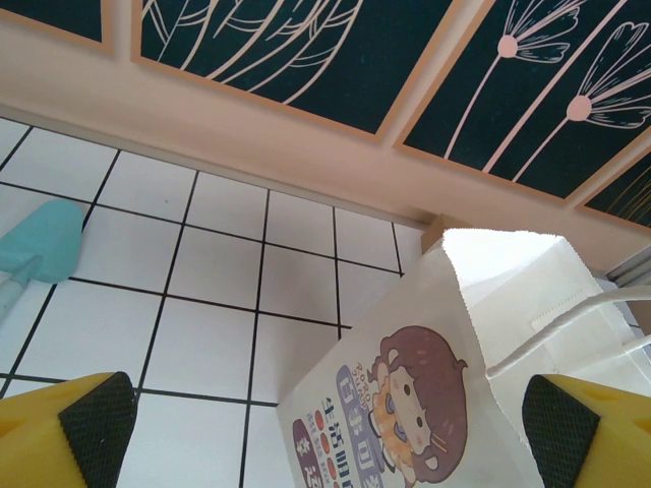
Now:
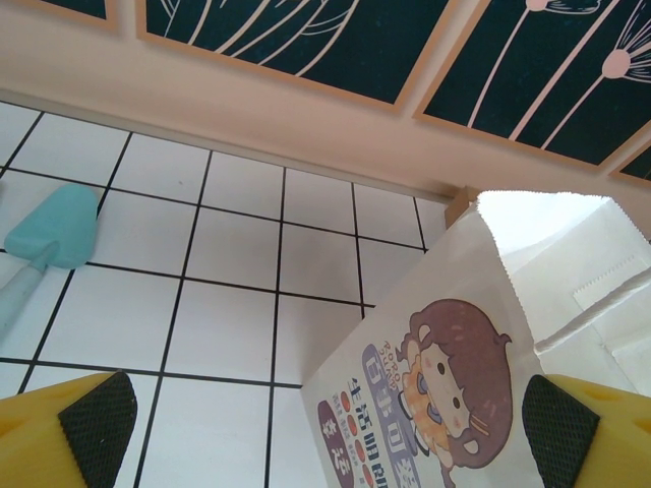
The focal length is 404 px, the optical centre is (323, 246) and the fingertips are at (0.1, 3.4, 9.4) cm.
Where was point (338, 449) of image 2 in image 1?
[310, 467]
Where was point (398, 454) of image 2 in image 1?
[367, 471]
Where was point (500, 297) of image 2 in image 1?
[459, 326]
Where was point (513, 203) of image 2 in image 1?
[475, 240]
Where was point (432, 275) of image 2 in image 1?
[402, 303]
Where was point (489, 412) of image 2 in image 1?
[447, 430]
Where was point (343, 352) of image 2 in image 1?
[318, 372]
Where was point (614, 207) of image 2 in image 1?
[566, 246]
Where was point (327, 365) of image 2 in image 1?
[302, 384]
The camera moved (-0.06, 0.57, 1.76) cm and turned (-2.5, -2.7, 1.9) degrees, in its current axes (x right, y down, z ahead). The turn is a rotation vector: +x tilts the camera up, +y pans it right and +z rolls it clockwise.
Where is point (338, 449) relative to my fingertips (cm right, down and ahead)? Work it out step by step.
Match in image 1: (310, 467)
Lens distortion: small
Corrected for the turn = (310, 467) rotated by (2.5, 2.7, -1.9) degrees = (336, 445)
Disparity in y = 445 − 449 = -4 px, too small to triangulate
Estimated depth ≈ 31.5 cm
Right of the camera ≈ 1.2 cm
Down from the camera ≈ 16.0 cm
Offset = (right, down, depth) − fingertips = (1.2, 16.0, 31.5) − (0.1, 3.4, 9.4) = (1.1, 12.6, 22.1) cm
Would closing now pinch that exact spot? no
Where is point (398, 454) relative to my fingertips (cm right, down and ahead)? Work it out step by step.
Match in image 1: (367, 471)
Lens distortion: small
Corrected for the turn = (367, 471) rotated by (2.5, 2.7, -1.9) degrees = (392, 448)
Disparity in x = 392 − 398 = -6 px, too small to triangulate
Estimated depth ≈ 23.1 cm
Right of the camera ≈ 4.3 cm
Down from the camera ≈ 12.1 cm
Offset = (right, down, depth) − fingertips = (4.3, 12.1, 23.1) − (0.1, 3.4, 9.4) = (4.2, 8.7, 13.7) cm
Would closing now pinch that exact spot? no
